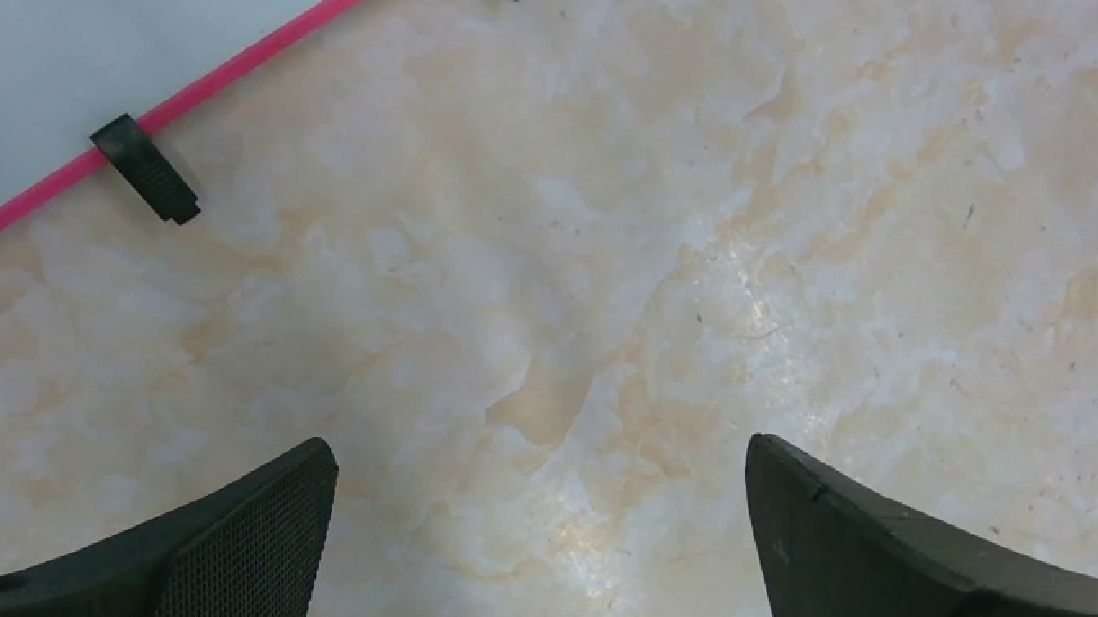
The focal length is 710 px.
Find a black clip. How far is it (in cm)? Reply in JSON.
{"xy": [148, 169], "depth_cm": 21.3}
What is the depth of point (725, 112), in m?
0.271
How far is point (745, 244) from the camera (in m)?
0.274
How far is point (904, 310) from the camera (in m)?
0.283
